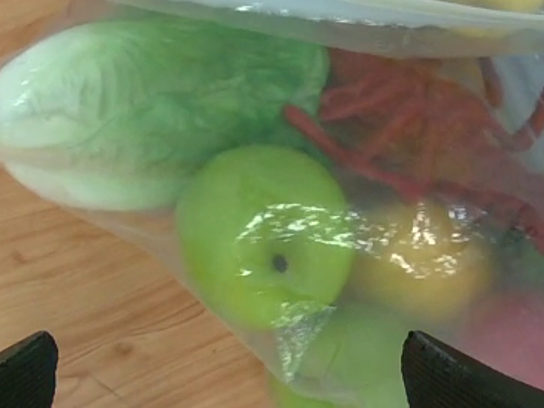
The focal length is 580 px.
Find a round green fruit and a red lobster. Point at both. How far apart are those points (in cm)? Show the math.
Round green fruit: pixel (264, 237), depth ≈ 22.4 cm
Red lobster: pixel (434, 140), depth ≈ 26.7 cm
Offset across the image ≈ 9.4 cm
Depth offset = 26.7 − 22.4 = 4.3 cm
Straight-line distance = √(offset across the image² + depth offset²) = √(9.4² + 4.3²) = 10.3 cm
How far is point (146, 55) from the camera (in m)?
0.261
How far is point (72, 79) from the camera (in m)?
0.265
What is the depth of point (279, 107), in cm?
25.5
